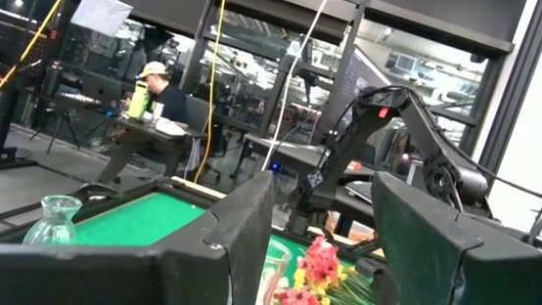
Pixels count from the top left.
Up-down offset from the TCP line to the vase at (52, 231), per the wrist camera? Down 16.0 cm
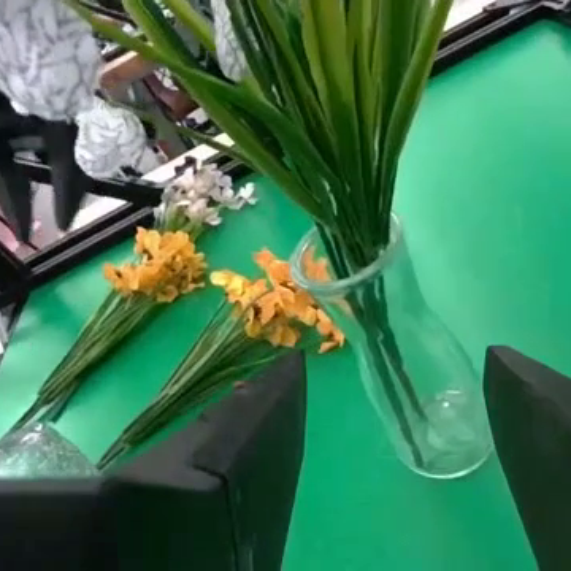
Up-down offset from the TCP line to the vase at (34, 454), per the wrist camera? Down 12.3 cm
